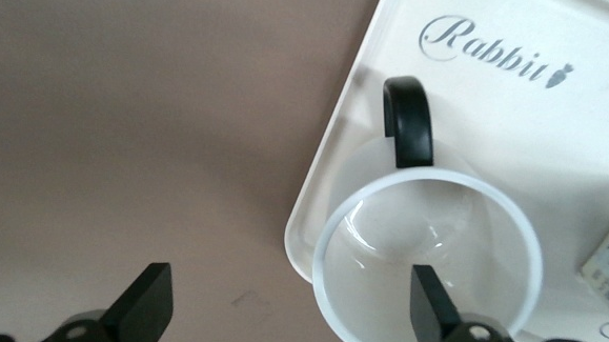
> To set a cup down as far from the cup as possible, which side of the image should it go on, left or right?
left
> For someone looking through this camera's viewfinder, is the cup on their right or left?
right
